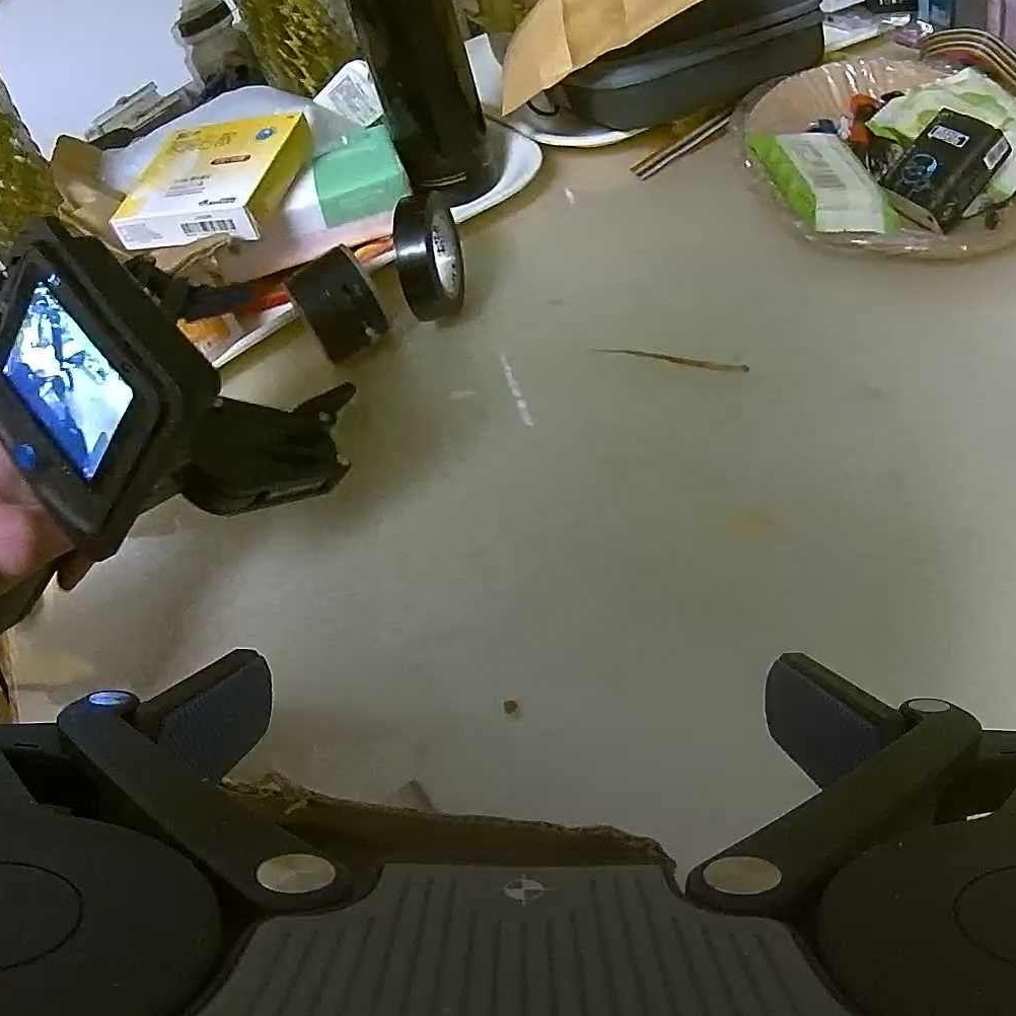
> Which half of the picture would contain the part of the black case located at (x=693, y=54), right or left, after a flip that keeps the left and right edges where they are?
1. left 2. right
2. right
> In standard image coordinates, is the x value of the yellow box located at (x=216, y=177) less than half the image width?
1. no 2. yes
2. yes
